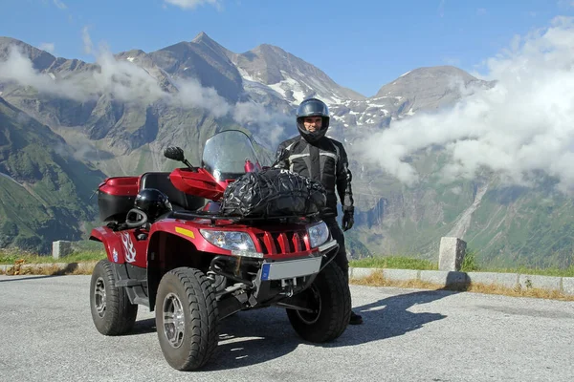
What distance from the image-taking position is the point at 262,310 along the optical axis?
7484 mm

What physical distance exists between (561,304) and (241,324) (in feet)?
13.3

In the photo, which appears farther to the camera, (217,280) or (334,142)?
(334,142)

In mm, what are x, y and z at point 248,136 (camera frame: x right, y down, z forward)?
(-423, -600, 6406)

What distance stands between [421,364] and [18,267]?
11770 millimetres

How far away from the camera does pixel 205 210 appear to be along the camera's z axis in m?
5.46

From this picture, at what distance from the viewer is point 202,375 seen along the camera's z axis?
453 cm

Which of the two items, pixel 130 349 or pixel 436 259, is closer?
pixel 130 349

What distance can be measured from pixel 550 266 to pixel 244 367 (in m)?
6.91

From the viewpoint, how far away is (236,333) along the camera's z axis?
240 inches

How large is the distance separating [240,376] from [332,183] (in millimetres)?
2627

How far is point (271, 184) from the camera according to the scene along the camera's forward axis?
4742 mm

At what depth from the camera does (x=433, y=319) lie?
648 centimetres

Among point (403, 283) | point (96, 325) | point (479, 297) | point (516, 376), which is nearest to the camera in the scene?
point (516, 376)

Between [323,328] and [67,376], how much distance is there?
86.8 inches

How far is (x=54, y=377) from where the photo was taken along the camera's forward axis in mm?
4504

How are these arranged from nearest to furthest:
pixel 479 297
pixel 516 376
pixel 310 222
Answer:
pixel 516 376 → pixel 310 222 → pixel 479 297

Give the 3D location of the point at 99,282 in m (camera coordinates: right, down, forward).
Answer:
(-2.06, 1.00, 6.45)

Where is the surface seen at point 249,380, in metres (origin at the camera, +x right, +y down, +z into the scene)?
(-0.28, 1.40, 4.33)

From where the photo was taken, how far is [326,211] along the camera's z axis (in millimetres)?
6250

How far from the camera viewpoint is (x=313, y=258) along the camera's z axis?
483 cm

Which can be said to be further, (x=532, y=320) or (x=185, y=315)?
(x=532, y=320)

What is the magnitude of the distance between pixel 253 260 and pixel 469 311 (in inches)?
133
